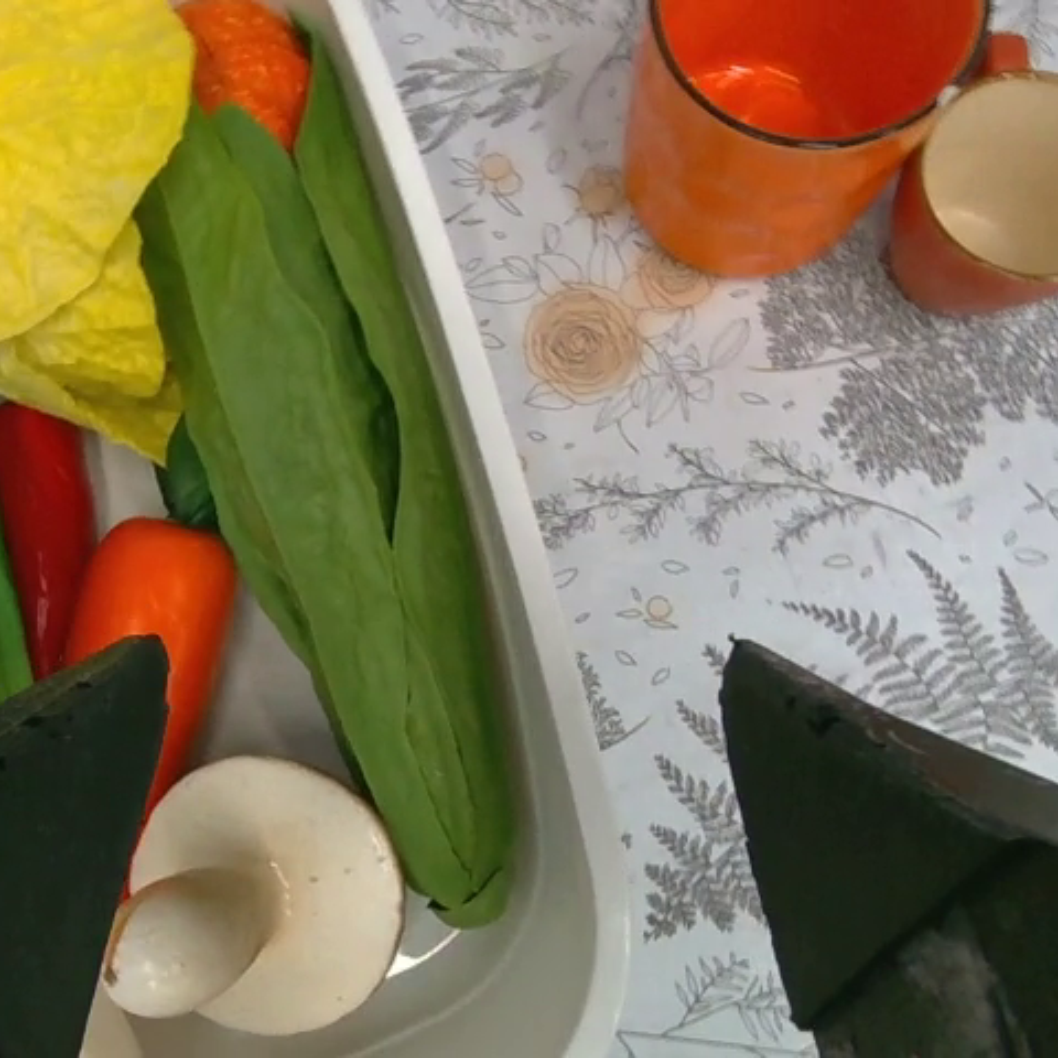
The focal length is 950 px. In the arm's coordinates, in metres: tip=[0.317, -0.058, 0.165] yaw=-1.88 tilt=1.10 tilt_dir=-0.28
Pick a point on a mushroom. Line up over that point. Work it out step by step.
Mushroom: at (247, 891)
Going straight down, the gripper lands at: (468, 697)
Error right in the picture ≈ -0.057 m
Error up in the picture ≈ -0.049 m
Picture right, in the arm's axes = (cos(yaw), sin(yaw)) = (cos(-1.88), sin(-1.88)) = (-0.304, -0.953)
Picture up, in the arm's axes = (-sin(yaw), cos(yaw)) = (0.953, -0.304)
Move = error right · picture right + error up · picture up = -0.057 · (-0.304, -0.953) + (-0.049) · (0.953, -0.304) = (-0.029, 0.069) m
Target = tip + move = (0.317, -0.058) + (-0.029, 0.069) = (0.288, 0.011) m
Distance to move = √((-0.029)² + 0.069²) = 0.075 m
Already lined up (within 0.02 m)? 0.075 ≥ 0.02, so no
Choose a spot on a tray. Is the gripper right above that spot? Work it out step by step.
Tray: at (547, 728)
Going straight down, the gripper lands at: (468, 697)
Error right in the picture ≈ 0.020 m
Error up in the picture ≈ -0.008 m
Picture right, in the arm's axes = (cos(yaw), sin(yaw)) = (cos(-1.88), sin(-1.88)) = (-0.304, -0.953)
Picture up, in the arm's axes = (-sin(yaw), cos(yaw)) = (0.953, -0.304)
Move = error right · picture right + error up · picture up = 0.020 · (-0.304, -0.953) + (-0.008) · (0.953, -0.304) = (-0.014, -0.017) m
Target = tip + move = (0.317, -0.058) + (-0.014, -0.017) = (0.303, -0.075) m
Distance to move = √((-0.014)² + (-0.017)²) = 0.022 m
Lined up (within 0.02 m)? 0.022 ≥ 0.02, so no
